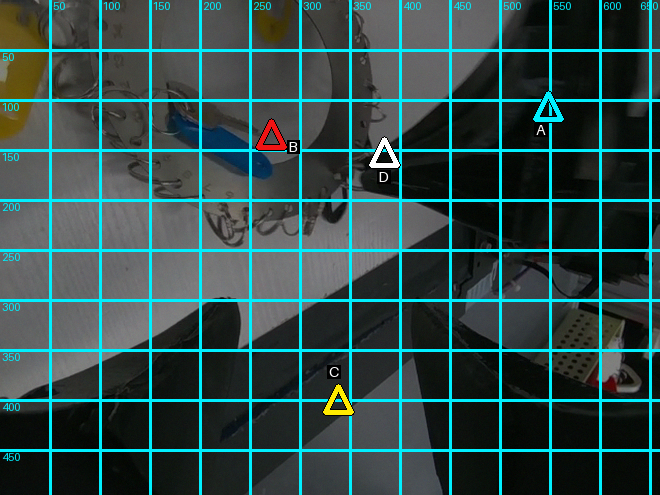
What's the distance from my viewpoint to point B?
About 26.5 centimetres.

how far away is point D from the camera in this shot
Approximately 20.9 centimetres.

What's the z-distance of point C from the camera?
Close to 38.7 centimetres.

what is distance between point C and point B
My estimate is 23.6 centimetres.

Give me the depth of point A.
Maybe 13.1 centimetres.

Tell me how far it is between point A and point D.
Around 8.8 centimetres, point to point.

